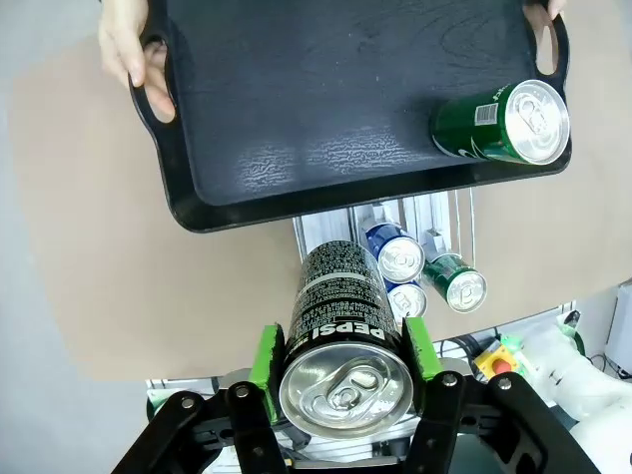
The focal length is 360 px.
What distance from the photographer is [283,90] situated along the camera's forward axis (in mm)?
318

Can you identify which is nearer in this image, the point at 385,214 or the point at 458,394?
the point at 458,394

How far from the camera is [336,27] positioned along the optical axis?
30.4 centimetres

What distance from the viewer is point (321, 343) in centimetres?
11.8

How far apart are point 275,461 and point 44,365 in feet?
7.442

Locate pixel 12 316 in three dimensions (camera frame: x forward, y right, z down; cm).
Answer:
(149.9, -172.9, 44.7)

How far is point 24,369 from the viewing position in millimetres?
1583

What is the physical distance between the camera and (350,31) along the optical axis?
1.001 ft

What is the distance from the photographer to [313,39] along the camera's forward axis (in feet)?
1.007

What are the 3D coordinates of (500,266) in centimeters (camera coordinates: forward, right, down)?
(53.7, 30.1, 4.8)

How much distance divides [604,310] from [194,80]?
226.0 cm

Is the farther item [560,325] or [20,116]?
[560,325]

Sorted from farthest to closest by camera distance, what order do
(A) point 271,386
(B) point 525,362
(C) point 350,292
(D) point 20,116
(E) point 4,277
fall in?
(E) point 4,277, (B) point 525,362, (D) point 20,116, (C) point 350,292, (A) point 271,386

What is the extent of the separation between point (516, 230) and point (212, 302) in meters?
0.497

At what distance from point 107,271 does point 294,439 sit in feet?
1.785

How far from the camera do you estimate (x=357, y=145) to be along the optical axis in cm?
33.0

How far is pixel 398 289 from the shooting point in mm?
386

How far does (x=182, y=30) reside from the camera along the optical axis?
299 millimetres

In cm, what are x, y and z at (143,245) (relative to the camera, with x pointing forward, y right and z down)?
(51.4, -26.5, 1.3)

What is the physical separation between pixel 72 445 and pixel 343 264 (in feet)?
8.777

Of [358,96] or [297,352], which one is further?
[358,96]

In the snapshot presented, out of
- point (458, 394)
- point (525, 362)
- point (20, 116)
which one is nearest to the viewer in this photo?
point (458, 394)
